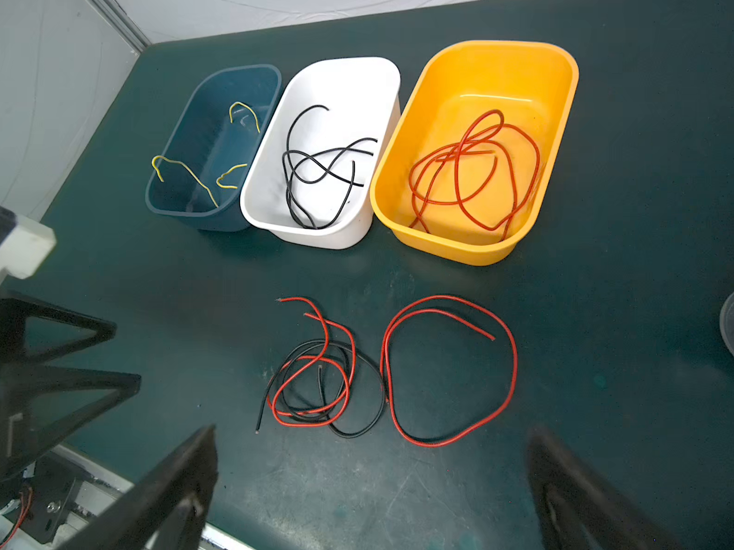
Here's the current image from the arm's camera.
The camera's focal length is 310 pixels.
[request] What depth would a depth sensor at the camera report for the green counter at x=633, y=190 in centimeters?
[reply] 31.4 cm
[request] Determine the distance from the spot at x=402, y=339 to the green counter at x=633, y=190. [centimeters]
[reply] 27.7 cm
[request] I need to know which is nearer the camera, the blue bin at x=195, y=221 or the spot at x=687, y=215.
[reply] the spot at x=687, y=215
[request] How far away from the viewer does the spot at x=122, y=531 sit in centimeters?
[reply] 6.2 cm
